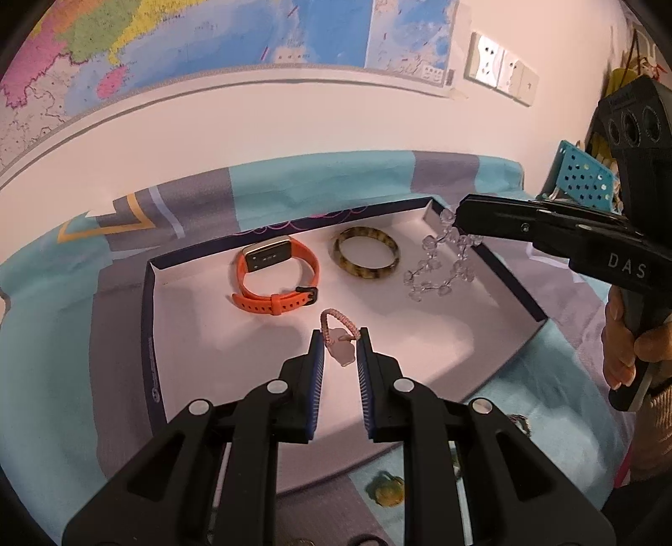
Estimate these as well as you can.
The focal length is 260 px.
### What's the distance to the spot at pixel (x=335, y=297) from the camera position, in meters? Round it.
Close to 0.20 m.

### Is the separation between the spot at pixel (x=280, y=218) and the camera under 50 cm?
Yes.

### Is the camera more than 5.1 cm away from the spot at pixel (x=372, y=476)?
Yes.

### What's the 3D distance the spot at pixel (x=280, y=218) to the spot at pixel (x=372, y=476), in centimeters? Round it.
That's roughly 26 cm.

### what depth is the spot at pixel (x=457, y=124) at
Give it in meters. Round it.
Its depth is about 0.34 m.

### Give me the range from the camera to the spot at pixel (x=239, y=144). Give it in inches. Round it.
The depth is 10 in.

